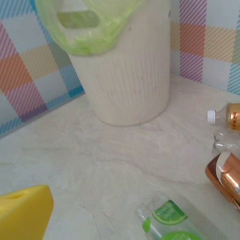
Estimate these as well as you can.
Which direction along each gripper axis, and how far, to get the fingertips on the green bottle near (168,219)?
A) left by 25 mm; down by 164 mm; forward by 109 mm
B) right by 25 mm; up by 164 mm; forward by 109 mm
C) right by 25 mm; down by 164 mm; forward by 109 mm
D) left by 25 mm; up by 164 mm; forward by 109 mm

C

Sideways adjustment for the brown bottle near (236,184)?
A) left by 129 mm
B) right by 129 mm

B

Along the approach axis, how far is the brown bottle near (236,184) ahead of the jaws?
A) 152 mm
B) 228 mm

A

